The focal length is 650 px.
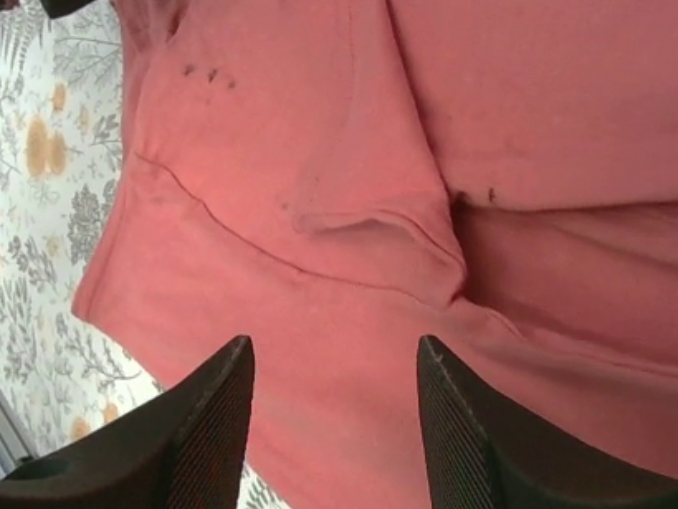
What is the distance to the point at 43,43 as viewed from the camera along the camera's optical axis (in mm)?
465

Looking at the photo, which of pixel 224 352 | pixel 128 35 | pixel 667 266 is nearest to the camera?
pixel 224 352

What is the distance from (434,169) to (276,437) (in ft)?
0.473

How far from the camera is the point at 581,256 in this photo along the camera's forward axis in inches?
7.16

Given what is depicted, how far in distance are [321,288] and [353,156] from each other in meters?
0.060

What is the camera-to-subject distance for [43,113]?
0.469 meters

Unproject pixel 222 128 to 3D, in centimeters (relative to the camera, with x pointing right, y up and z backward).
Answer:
(-5.2, 5.7, -29.3)

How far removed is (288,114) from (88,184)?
20.7 centimetres

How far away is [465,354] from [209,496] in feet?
0.406

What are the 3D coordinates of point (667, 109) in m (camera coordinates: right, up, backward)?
(0.084, 0.037, -0.165)

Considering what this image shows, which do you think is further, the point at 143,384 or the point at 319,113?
the point at 143,384

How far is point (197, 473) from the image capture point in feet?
0.294

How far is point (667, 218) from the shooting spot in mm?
163

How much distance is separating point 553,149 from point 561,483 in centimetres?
13.6

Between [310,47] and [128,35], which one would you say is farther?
[128,35]

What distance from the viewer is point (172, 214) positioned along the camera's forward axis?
32.5cm

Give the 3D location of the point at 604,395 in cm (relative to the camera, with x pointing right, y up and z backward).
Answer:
(7.2, -3.9, -17.6)

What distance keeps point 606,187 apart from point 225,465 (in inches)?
4.64

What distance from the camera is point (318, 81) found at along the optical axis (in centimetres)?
25.5

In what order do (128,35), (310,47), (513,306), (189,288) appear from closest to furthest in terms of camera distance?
(513,306)
(310,47)
(189,288)
(128,35)

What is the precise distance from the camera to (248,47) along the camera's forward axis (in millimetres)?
281

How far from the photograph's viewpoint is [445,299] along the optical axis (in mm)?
199

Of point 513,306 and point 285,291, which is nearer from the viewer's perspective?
point 513,306
